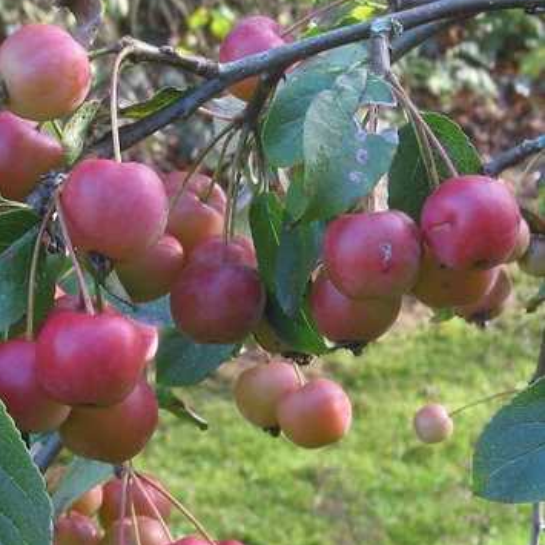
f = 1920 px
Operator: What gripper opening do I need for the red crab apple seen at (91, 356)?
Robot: 2.9 centimetres
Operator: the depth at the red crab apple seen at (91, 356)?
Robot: 50.7 centimetres
